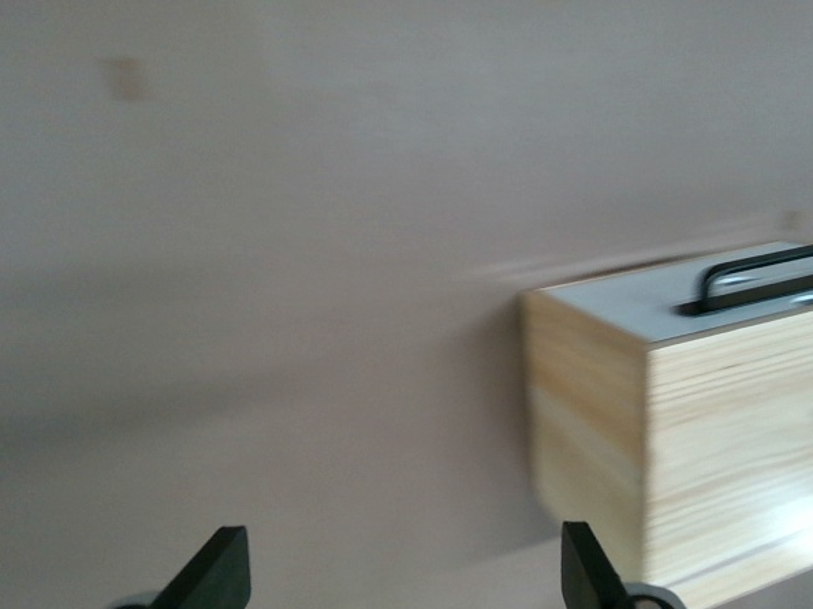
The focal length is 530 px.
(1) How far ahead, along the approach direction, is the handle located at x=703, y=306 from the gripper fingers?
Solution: 25.7 cm
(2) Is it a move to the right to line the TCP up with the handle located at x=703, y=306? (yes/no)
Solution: yes
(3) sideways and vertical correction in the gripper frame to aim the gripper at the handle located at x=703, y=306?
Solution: 21.6 cm right, then 6.1 cm up
